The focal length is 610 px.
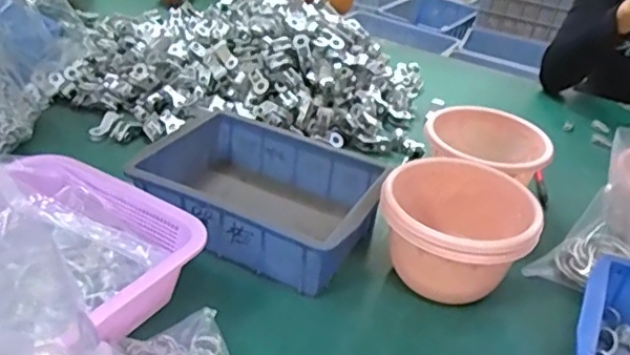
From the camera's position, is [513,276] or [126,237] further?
[513,276]

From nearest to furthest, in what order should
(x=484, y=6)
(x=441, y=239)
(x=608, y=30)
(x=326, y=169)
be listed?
(x=441, y=239)
(x=326, y=169)
(x=608, y=30)
(x=484, y=6)

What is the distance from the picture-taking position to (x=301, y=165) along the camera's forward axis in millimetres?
728

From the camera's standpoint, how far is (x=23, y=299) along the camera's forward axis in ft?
1.54

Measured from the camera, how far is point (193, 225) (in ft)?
1.76

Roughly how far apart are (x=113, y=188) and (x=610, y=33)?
0.78 m

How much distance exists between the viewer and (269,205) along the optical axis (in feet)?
2.25

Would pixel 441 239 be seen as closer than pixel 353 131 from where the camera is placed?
Yes

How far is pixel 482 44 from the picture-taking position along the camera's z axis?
8.359 ft

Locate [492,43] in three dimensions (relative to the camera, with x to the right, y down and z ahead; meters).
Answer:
(0.748, -0.562, 2.558)

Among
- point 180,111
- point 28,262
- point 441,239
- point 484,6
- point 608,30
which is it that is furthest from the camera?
point 484,6

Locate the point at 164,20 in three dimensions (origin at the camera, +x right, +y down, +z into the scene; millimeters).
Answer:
(-275, -287, 1111)

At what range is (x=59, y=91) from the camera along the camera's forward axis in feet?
2.80

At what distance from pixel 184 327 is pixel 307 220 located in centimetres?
20.2

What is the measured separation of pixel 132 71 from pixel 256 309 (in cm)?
47.3

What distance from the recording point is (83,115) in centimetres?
84.7

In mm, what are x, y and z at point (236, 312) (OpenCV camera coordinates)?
(-71, 122, 552)

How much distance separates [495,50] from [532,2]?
10.99 inches

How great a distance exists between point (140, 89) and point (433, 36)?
1.91 metres

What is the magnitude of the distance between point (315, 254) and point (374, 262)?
10.8 centimetres

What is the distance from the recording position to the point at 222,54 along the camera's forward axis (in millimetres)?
861

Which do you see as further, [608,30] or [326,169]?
[608,30]

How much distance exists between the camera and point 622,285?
0.57 m
